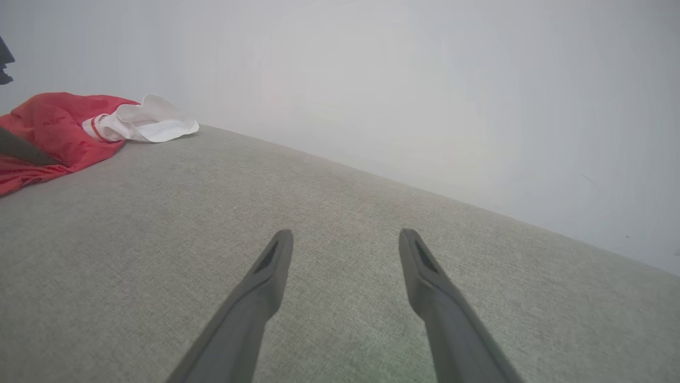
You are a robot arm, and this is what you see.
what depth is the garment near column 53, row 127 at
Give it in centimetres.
28.7
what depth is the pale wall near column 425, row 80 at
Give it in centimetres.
43.2
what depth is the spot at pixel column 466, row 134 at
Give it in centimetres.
43.5
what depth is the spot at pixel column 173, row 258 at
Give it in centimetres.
18.8
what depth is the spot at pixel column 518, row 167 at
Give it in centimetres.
41.5
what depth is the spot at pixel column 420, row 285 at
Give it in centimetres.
8.1
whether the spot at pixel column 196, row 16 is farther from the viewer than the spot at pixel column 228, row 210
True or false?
true
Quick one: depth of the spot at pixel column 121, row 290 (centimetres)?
16.3
